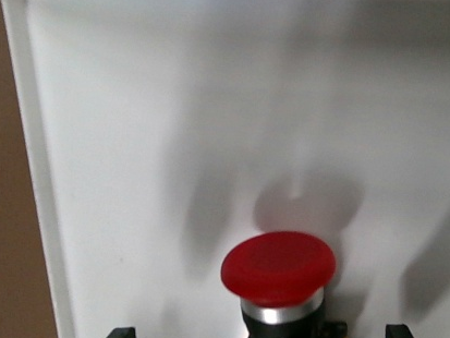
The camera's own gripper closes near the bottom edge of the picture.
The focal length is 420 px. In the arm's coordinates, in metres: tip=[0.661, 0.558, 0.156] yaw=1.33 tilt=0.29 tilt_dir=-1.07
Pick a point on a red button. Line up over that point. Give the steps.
Red button: pixel (279, 277)
Going straight down, the gripper lands at: (261, 334)
Offset right in the picture ≈ 0.013 m
Offset up in the picture ≈ 0.037 m
Picture right, in the arm's axes = (cos(yaw), sin(yaw)) = (cos(1.33), sin(1.33)) = (0.238, 0.971)
Picture up, in the arm's axes = (-sin(yaw), cos(yaw)) = (-0.971, 0.238)
Move = offset right * picture right + offset up * picture up = 0.013 * (0.238, 0.971) + 0.037 * (-0.971, 0.238) = (-0.033, 0.021) m
Goal = tip + move = (0.661, 0.558) + (-0.033, 0.021) = (0.628, 0.579) m
Length of the move = sqrt((-0.033)^2 + 0.021^2) = 0.039 m
Lined up to begin with (within 0.02 m)? 0.039 >= 0.02, so no
